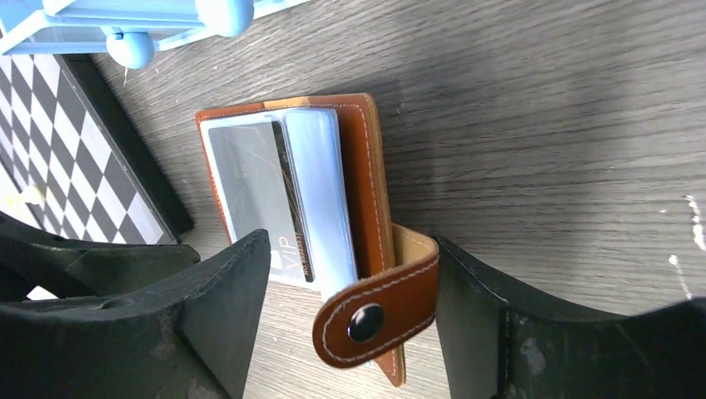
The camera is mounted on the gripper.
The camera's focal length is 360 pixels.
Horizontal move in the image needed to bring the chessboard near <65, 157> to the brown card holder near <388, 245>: right.
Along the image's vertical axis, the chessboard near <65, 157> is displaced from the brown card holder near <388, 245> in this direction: up.
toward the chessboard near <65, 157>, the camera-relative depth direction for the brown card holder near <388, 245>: farther
